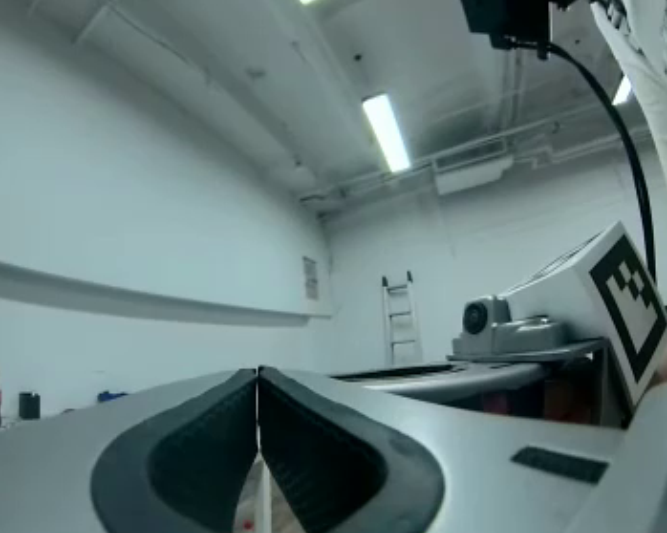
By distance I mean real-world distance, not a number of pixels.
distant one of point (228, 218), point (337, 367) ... Point (337, 367)
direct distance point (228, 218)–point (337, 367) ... 2.8 metres
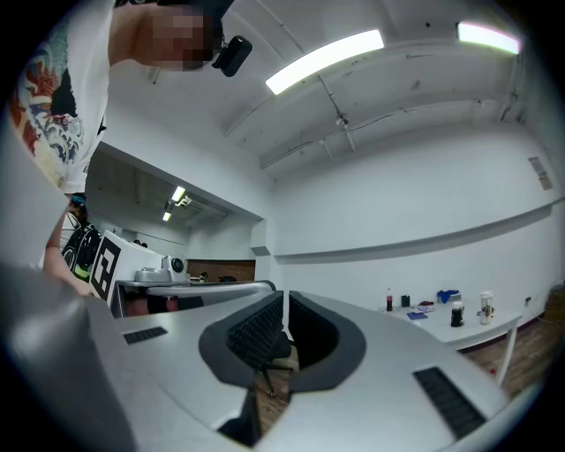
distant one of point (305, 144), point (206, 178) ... Point (305, 144)
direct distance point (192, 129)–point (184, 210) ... 4.0 metres
